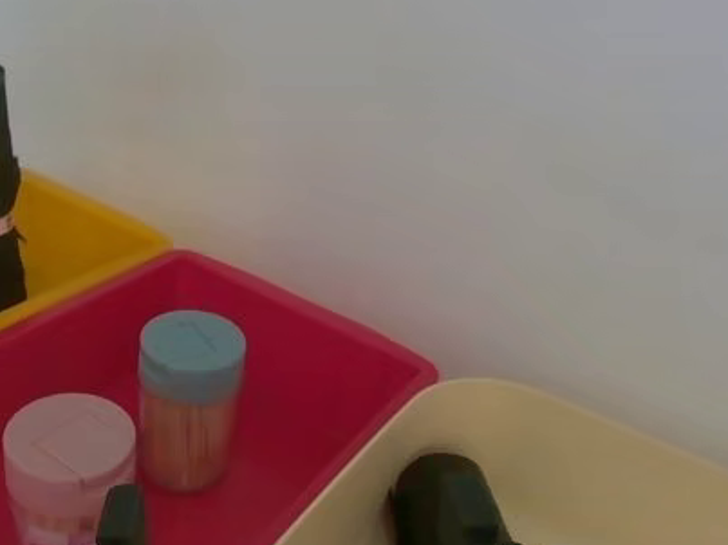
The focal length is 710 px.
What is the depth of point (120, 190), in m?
0.536
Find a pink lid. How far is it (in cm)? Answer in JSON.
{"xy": [69, 444], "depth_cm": 26.8}
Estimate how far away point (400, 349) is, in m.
0.380
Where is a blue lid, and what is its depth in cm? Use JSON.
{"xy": [190, 349], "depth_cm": 32.9}
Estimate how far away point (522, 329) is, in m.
0.399
